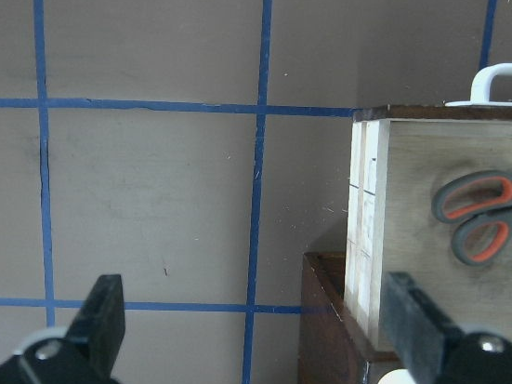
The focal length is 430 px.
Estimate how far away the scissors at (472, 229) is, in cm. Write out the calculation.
Physical span ≈ 8.0 cm
Endpoints: (472, 174), (472, 265)
Span in pixels = 265 - 174 = 91 px
Distance from the camera = focal length * physical span / span in pixels = 430 * 8.0 / 91 = 37.8 cm
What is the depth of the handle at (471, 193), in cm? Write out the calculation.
Physical span ≈ 3.5 cm
Endpoints: (466, 175), (478, 214)
Span in pixels = sqrt((478 - 466)^2 + (214 - 175)^2) = 41 px
Distance from the camera = focal length * physical span / span in pixels = 430 * 3.5 / 41 = 36.7 cm
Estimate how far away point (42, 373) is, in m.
0.090
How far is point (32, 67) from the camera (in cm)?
46.6
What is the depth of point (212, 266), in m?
0.509
